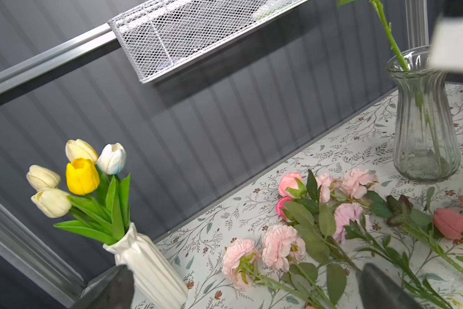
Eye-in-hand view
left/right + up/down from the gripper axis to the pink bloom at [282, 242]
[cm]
right by 6.6 / down by 23.5
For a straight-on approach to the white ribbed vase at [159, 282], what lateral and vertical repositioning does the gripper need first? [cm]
left by 14.6 / down by 29.7
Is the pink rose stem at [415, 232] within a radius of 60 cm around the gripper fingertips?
Yes
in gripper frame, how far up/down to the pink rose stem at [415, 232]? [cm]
down by 18.5
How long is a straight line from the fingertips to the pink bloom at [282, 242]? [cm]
33.0
